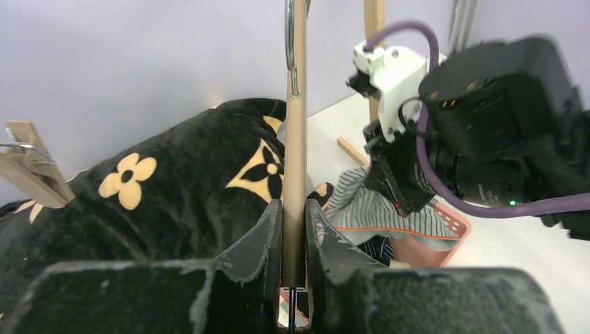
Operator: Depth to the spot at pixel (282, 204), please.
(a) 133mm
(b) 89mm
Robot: a
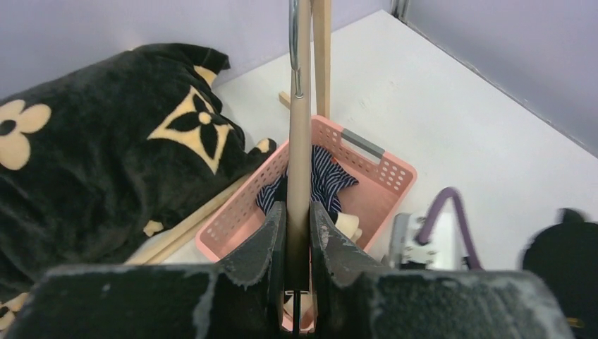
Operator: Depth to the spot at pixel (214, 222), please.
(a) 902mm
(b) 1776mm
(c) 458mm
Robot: c
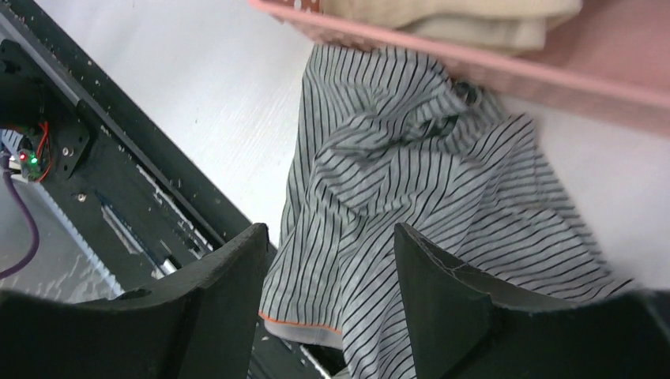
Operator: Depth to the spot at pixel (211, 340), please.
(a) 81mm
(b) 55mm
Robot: a
